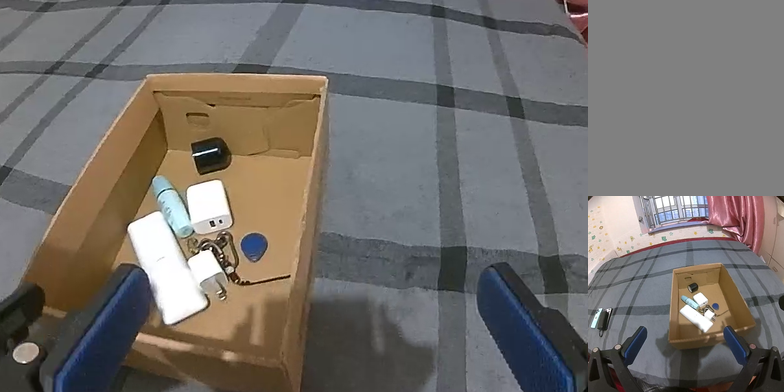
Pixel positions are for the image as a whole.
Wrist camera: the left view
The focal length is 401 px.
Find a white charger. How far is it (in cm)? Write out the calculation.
Pixel: (211, 206)
Edge pixels: (202, 182), (215, 232)
Apparent size = √((215 − 202)² + (232 − 182)²) = 52 px
Real size ≈ 5.5 cm
Distance from the camera = focal length × real size / apparent size = 401 × 5.5 / 52 = 42.4 cm
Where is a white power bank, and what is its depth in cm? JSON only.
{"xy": [165, 276], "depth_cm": 34.9}
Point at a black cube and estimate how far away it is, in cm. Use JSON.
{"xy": [211, 156], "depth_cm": 45.1}
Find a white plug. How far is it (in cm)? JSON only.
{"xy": [208, 273], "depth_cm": 34.4}
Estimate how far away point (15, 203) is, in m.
0.42
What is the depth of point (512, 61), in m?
0.66
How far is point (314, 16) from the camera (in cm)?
76.2
